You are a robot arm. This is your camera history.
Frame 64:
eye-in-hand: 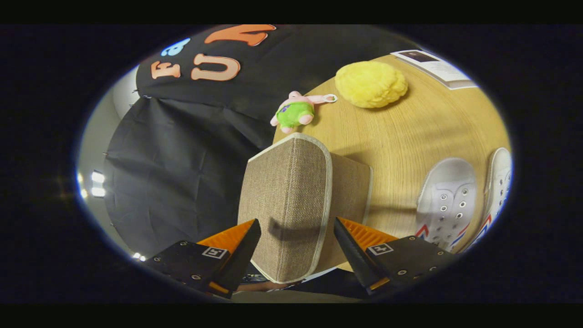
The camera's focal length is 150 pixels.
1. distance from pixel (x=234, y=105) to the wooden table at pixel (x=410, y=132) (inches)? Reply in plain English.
Somewhere around 41.4 inches.
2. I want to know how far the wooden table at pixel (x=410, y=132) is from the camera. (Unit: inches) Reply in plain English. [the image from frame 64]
About 7.4 inches.
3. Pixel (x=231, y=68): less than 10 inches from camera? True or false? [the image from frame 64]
false
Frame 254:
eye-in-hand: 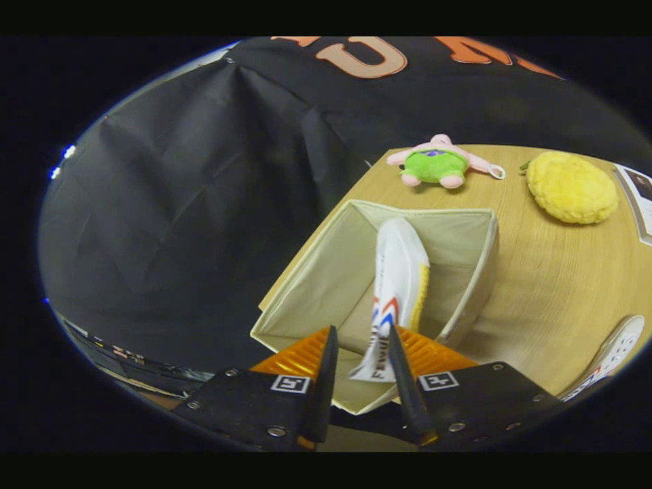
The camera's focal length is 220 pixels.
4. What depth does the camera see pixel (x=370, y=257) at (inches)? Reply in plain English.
14.3 inches from the camera.
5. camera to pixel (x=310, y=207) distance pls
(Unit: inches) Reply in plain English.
Estimated at 44.6 inches.
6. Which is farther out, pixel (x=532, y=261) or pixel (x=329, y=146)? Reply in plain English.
Pixel (x=329, y=146) is more distant.
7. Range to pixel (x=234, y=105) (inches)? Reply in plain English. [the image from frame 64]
Maybe 35.5 inches.
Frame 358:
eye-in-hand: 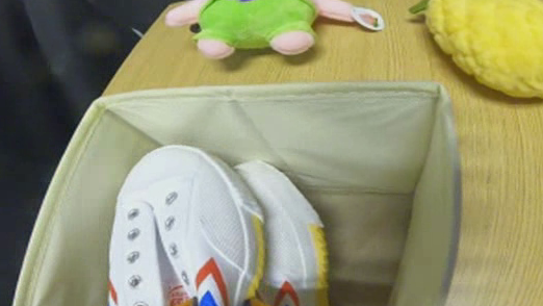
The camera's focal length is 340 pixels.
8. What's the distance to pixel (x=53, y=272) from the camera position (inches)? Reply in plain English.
About 6.9 inches from the camera.
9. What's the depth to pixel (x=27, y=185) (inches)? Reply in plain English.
Estimated at 31.3 inches.
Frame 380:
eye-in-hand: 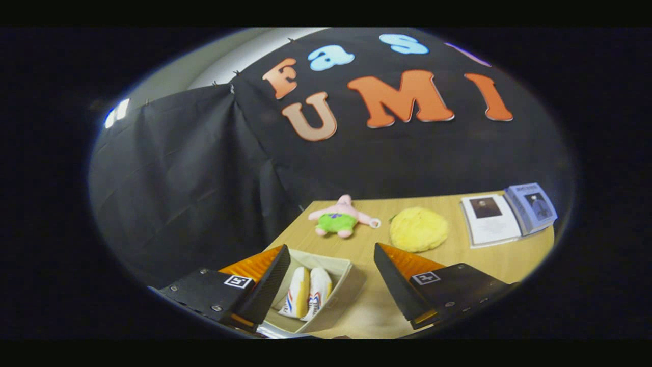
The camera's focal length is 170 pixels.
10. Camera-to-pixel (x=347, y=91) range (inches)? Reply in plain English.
Estimated at 21.3 inches.
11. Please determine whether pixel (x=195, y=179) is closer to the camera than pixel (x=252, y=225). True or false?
true
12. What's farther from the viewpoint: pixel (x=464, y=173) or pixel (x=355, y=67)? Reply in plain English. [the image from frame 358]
Pixel (x=355, y=67) is farther.
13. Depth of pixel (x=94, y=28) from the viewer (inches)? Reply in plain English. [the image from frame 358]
Close to 34.7 inches.
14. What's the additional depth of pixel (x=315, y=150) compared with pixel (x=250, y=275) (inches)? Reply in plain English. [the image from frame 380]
Around 29.6 inches, I think.
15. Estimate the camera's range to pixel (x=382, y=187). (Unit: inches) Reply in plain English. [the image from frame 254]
It's roughly 21.8 inches from the lens.
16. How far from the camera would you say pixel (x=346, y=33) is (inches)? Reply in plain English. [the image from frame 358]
Roughly 15.0 inches from the viewpoint.
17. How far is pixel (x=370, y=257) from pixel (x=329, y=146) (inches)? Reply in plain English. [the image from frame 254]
Close to 34.3 inches.
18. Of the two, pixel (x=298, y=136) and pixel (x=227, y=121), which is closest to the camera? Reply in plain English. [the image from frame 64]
Should be pixel (x=298, y=136).
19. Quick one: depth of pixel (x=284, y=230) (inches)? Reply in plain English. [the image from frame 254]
The camera is 42.5 inches from pixel (x=284, y=230).
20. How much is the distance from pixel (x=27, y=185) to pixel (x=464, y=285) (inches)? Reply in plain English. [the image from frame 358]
~40.6 inches
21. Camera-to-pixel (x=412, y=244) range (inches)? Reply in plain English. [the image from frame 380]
13.2 inches from the camera.
